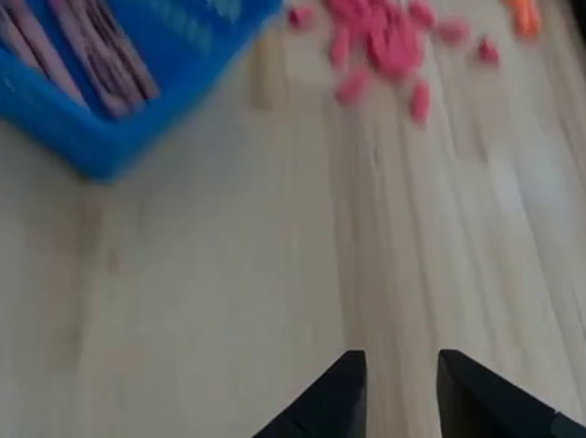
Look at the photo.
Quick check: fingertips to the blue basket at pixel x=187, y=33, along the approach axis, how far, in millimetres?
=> 180 millimetres
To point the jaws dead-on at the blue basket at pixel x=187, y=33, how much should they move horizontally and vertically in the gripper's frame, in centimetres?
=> Left by 9.4 centimetres, then up by 8.4 centimetres
